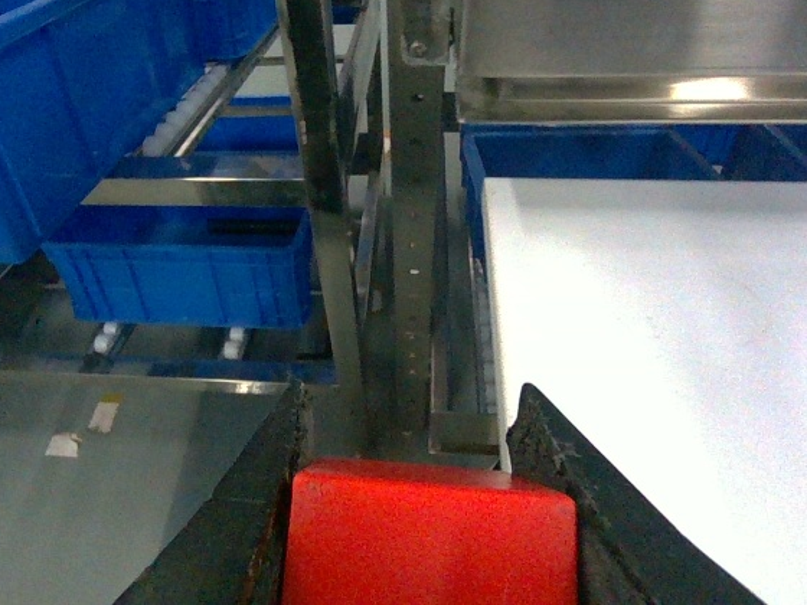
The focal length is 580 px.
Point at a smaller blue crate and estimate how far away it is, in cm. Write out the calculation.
Position in the image: (136, 265)
Edges: (55, 264), (307, 269)
Apparent size = sqrt((307 - 55)**2 + (269 - 264)**2) = 252 px
Real size ~ 41.0 cm
Distance = focal length * real size / apparent size = 580 * 41.0 / 252 = 94.4 cm
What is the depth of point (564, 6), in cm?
32.8
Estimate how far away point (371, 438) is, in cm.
106.2
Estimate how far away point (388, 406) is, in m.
1.150
